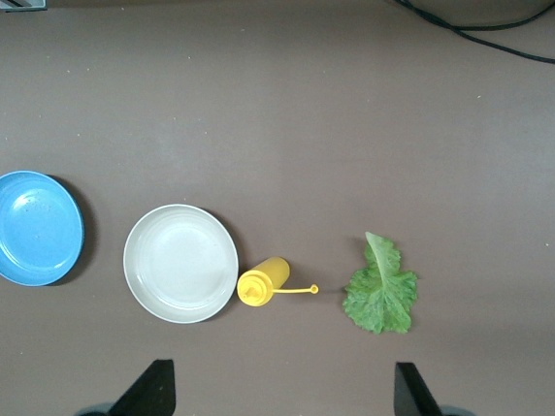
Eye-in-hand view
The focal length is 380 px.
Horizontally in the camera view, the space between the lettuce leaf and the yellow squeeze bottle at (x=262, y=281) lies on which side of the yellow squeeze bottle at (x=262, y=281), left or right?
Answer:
right
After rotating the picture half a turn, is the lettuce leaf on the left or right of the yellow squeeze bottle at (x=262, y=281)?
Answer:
left
